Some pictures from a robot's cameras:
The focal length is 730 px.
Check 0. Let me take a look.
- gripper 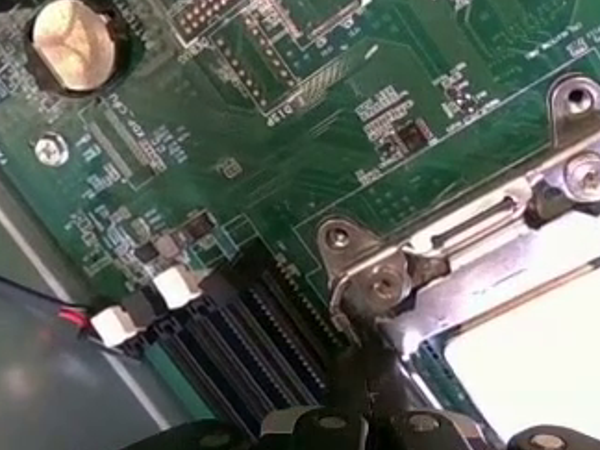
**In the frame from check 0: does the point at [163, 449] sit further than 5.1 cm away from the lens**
Yes

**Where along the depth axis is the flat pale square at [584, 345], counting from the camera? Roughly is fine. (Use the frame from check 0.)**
Relative to the camera, the flat pale square at [584, 345] sits at a depth of 15 cm.

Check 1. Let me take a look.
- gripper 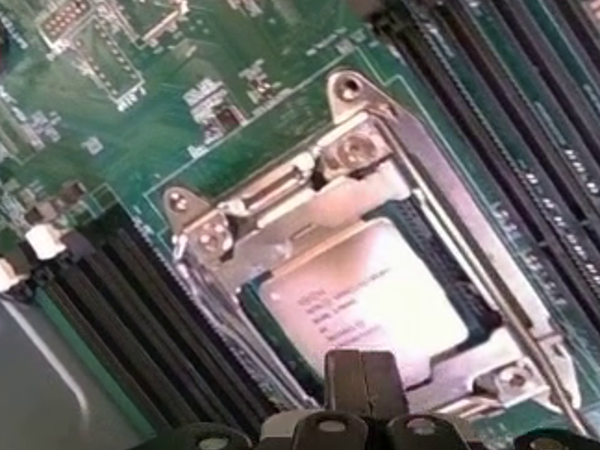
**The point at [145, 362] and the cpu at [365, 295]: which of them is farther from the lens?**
In this photo, of the point at [145, 362] and the cpu at [365, 295], the more distant one is the point at [145, 362].

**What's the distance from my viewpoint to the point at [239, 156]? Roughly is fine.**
In this image, the depth of the point at [239, 156] is roughly 19 cm.

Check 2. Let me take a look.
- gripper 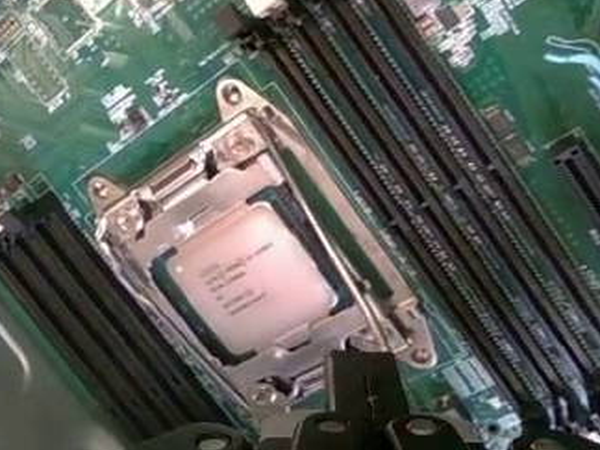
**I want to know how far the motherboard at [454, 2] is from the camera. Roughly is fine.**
Measured from the camera, the motherboard at [454, 2] is 18 cm away.

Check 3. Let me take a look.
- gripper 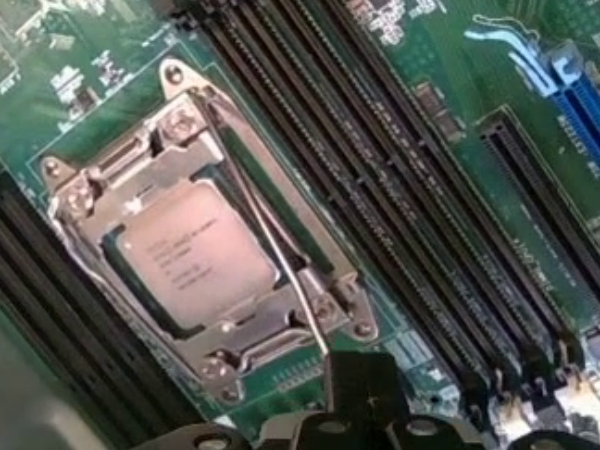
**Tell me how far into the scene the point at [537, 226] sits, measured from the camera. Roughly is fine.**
The depth of the point at [537, 226] is 20 cm.

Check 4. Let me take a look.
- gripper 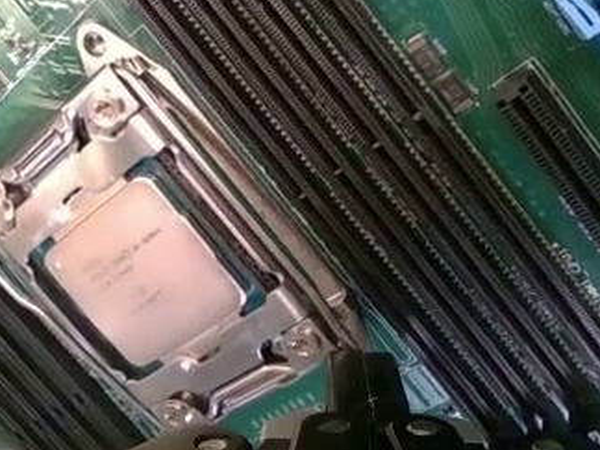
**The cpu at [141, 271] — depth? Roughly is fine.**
Looking through the camera, the cpu at [141, 271] is about 17 cm away.

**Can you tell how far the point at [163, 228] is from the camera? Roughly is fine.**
Seen from the camera, the point at [163, 228] lies at a depth of 17 cm.

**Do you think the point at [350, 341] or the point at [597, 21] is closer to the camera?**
Of the point at [350, 341] and the point at [597, 21], the camera is closer to the point at [597, 21].

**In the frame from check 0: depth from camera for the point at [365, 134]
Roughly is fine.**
The range from the camera to the point at [365, 134] is 15 cm.

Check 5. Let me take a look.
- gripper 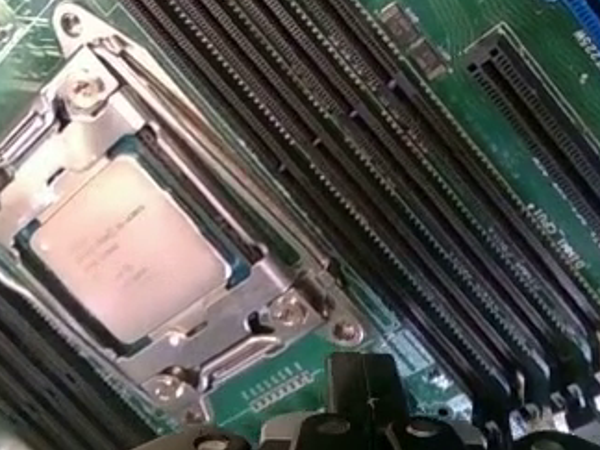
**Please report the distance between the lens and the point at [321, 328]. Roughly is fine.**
From the lens, the point at [321, 328] is about 18 cm away.

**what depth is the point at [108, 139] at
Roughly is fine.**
The point at [108, 139] is at a depth of 16 cm.

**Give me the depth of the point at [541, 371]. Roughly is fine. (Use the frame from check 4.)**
From where the picture was taken, the point at [541, 371] is about 16 cm away.

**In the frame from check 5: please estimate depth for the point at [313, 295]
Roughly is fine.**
Seen from the camera, the point at [313, 295] lies at a depth of 17 cm.

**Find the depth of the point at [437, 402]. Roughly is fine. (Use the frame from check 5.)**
From the lens, the point at [437, 402] is about 18 cm away.

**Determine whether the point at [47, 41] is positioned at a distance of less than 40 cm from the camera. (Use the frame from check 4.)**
Yes

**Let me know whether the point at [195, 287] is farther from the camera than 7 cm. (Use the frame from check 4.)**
Yes

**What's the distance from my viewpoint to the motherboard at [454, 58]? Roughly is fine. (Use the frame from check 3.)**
The distance between the lens and the motherboard at [454, 58] is 19 cm.

